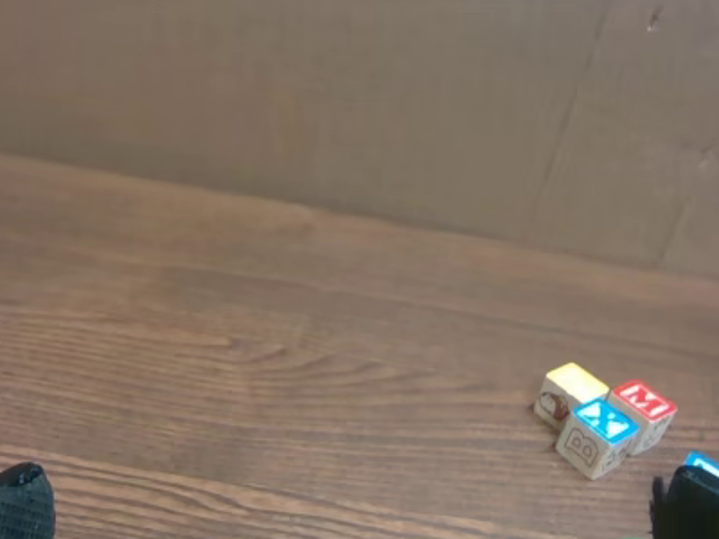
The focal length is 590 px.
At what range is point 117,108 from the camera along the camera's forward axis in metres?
0.604

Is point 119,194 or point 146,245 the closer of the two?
point 146,245

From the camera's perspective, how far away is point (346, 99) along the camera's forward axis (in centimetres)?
58.0

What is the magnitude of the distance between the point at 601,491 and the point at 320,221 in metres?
0.359

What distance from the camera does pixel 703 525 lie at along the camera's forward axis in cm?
8.1

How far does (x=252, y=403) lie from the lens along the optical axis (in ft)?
1.136

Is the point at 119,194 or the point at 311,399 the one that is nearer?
the point at 311,399

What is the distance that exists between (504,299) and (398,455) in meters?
0.225

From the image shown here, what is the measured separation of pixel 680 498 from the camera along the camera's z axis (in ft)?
0.286

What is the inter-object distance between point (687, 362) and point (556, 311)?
10.8 cm

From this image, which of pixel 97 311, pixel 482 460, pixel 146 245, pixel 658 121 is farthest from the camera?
pixel 658 121

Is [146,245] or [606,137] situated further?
[606,137]

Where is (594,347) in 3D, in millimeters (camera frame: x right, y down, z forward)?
(187, 63, 466)

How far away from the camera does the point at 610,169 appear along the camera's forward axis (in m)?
0.591

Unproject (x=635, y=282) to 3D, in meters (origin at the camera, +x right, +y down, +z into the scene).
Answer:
(0.276, 0.014, 0.587)

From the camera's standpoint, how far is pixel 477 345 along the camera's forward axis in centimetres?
44.1

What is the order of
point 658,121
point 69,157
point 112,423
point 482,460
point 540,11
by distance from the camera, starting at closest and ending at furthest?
point 112,423 < point 482,460 < point 540,11 < point 658,121 < point 69,157

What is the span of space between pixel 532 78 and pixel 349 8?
0.600 ft

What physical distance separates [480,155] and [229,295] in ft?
0.979

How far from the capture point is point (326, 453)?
32.0 cm

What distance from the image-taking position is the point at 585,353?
18.05 inches

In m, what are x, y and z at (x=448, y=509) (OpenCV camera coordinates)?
(0.046, 0.125, 0.300)

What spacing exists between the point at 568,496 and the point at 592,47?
0.408 m
